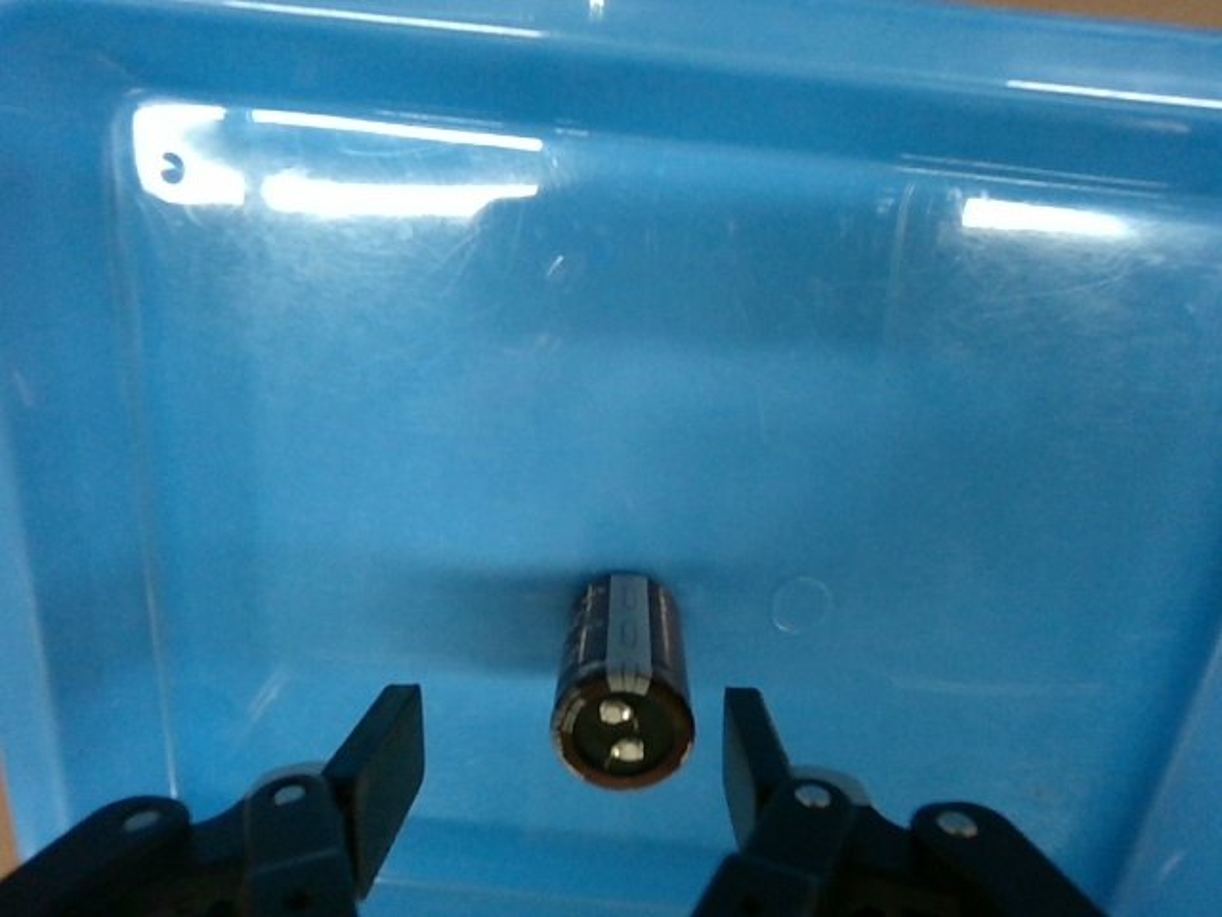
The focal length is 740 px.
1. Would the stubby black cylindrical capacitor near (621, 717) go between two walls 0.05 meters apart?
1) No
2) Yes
2
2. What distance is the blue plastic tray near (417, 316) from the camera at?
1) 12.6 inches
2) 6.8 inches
2
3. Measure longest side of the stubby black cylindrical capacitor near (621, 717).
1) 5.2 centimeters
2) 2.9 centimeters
1
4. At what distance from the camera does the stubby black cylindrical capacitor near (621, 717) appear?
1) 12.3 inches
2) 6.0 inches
2
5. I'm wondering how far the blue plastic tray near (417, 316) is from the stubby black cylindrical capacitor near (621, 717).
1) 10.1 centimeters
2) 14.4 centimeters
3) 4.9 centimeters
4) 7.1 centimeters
1
